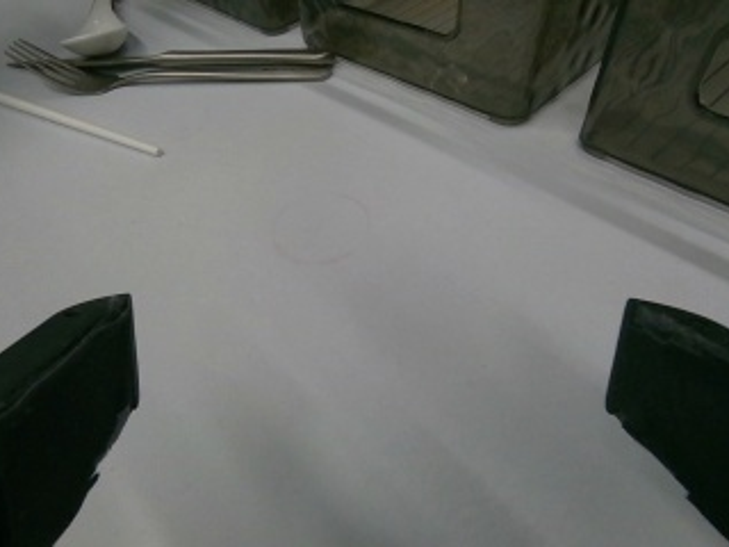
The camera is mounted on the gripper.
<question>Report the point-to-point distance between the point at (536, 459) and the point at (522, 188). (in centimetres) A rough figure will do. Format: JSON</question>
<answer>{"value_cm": 11}</answer>
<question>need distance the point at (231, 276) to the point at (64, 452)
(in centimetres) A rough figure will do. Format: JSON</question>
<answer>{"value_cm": 12}</answer>
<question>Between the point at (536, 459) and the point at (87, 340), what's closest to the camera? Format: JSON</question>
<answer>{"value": "point at (87, 340)"}</answer>
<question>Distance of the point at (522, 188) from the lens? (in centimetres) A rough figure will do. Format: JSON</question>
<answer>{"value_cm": 20}</answer>
